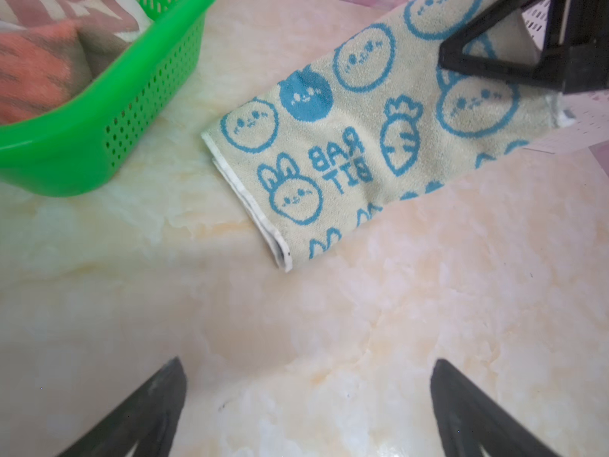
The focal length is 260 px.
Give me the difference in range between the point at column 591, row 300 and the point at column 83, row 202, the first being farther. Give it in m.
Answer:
0.124 meters.
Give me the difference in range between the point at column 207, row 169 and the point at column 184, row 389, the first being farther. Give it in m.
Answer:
0.135 meters.
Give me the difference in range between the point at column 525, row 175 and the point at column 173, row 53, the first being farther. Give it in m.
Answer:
0.183 meters.
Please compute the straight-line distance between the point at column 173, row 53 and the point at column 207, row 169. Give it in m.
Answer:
0.083 meters.
